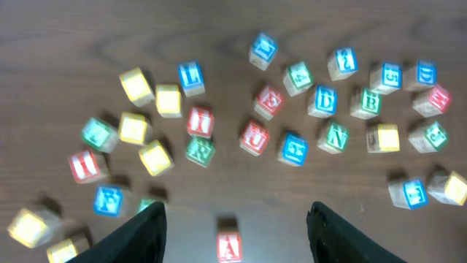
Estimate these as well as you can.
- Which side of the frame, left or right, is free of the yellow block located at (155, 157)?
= right
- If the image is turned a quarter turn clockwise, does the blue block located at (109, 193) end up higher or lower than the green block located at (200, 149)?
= higher
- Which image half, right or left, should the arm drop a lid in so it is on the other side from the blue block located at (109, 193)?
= right
